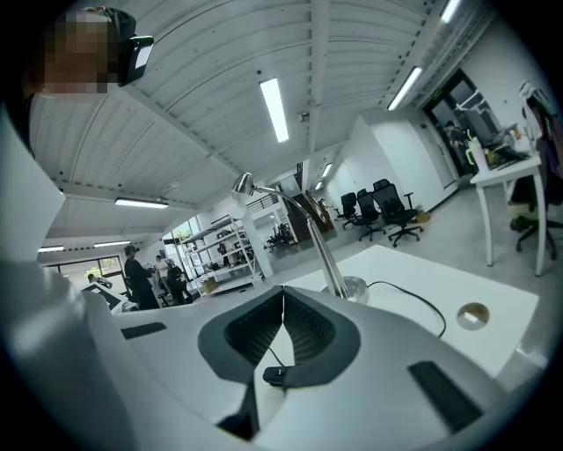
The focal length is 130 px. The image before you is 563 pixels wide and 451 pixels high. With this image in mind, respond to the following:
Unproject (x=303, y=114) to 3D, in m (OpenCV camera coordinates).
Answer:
(0.326, -1.707, 1.742)

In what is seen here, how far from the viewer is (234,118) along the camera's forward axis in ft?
5.686

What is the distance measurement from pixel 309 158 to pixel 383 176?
2012 mm

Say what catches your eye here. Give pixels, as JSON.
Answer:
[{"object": "switch", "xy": [274, 374]}]

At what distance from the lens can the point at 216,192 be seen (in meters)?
3.827

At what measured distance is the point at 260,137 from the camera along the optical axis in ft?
8.009

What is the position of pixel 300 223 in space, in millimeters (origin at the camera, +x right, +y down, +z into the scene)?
(741, -6, 5401)

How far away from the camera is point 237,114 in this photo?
169.1 cm

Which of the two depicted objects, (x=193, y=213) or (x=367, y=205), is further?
(x=193, y=213)

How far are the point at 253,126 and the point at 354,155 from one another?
3.020m

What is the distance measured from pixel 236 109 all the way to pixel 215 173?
172.7 cm

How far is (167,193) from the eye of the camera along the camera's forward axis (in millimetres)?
2711

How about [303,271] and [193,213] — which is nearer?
[303,271]

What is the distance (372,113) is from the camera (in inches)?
91.22

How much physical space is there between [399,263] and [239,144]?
2953mm

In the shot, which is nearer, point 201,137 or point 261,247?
point 201,137

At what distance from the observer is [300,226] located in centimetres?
538.4

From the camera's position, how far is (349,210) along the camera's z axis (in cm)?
416.1
